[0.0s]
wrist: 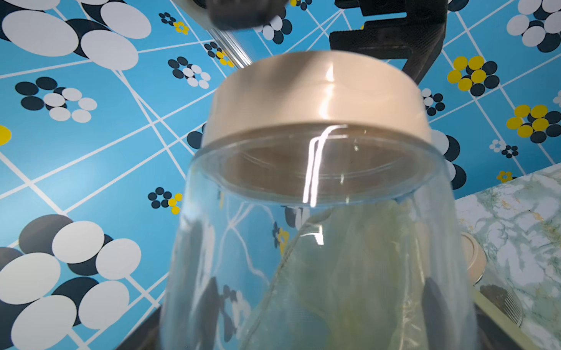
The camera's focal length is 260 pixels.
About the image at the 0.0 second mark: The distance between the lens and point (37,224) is 0.403 m.
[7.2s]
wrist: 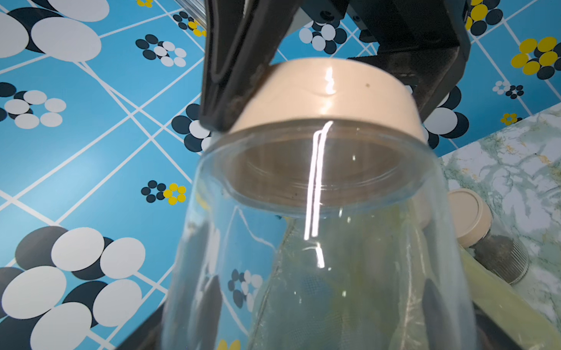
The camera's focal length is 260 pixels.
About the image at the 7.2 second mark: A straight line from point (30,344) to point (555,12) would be 0.900 m long.
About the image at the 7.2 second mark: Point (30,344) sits 0.373 m from the camera.
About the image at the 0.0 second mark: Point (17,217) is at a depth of 0.394 m.
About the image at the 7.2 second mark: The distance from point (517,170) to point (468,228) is 0.233 m.
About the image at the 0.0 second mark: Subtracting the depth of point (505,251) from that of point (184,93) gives 0.180 m.
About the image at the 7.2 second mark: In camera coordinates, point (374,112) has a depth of 0.061 m.
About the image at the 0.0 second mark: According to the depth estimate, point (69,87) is 0.479 m from the camera.
